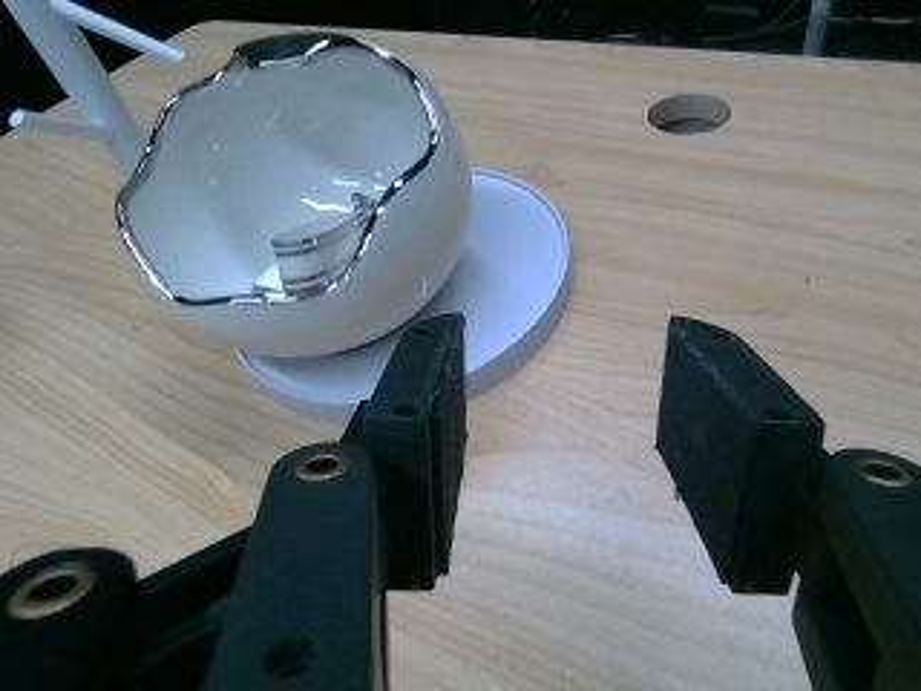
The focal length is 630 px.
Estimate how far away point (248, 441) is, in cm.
26.6
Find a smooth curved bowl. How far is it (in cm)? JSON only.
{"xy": [292, 200], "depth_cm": 29.7}
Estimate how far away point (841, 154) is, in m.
0.335
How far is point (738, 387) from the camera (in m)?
0.081
